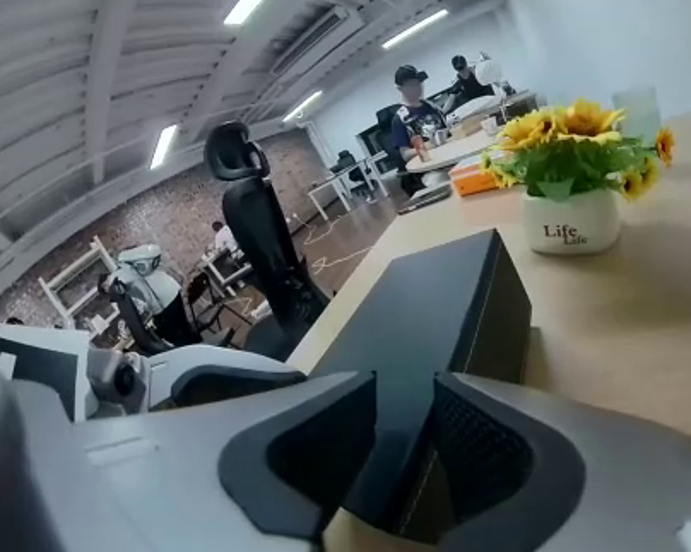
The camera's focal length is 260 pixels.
The surface at (642, 187) and the surface at (377, 270) sit about 442 mm from each other.
The estimated depth of the surface at (365, 24) from the camera is 2935 mm.
From the viewpoint of this photo, the surface at (377, 270) is 513 mm away.
In camera coordinates, the surface at (490, 368) has a depth of 128 mm.
Ranking the surface at (423, 45) and the surface at (551, 346) by depth, the farther comes out as the surface at (423, 45).
The depth of the surface at (642, 187) is 126 mm.
The distance from the surface at (190, 158) to the surface at (551, 346) is 5572 mm.
In this image, the depth of the surface at (190, 158) is roughly 4283 mm.
